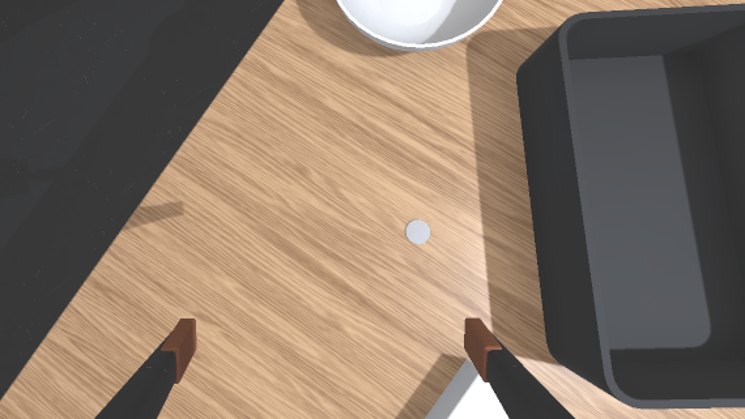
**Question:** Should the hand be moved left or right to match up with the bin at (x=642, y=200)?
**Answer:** In this image, the bin at (x=642, y=200) sits on the gripper's right.

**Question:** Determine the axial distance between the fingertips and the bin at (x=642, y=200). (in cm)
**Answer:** For the fingertips to be even with the bin at (x=642, y=200), the arm must advance 26.4 centimeters.

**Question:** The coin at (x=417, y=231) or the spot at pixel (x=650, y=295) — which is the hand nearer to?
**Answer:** The hand is nearer to either the coin at (x=417, y=231) or the spot at pixel (x=650, y=295), and that one is the coin at (x=417, y=231).

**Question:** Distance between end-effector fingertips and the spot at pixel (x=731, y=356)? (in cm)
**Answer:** The spot at pixel (x=731, y=356) sits 43.7 centimeters from the gripper's fingertips.

